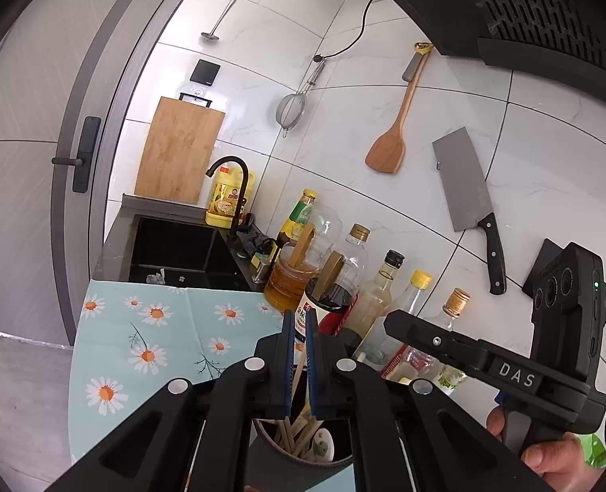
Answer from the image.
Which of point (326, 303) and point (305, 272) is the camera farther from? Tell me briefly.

Looks like point (305, 272).

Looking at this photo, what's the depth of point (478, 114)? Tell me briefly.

It's roughly 327 mm from the lens.

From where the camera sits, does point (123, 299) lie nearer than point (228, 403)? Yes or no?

no

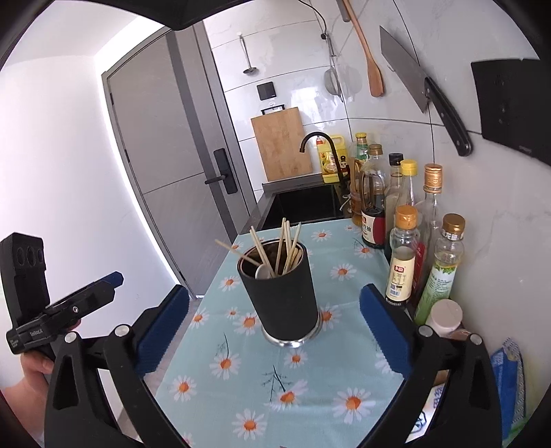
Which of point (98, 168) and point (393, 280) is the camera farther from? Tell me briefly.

Looks like point (98, 168).

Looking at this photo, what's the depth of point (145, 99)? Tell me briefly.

It's roughly 1015 mm from the lens.

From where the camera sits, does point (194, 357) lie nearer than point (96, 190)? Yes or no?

yes

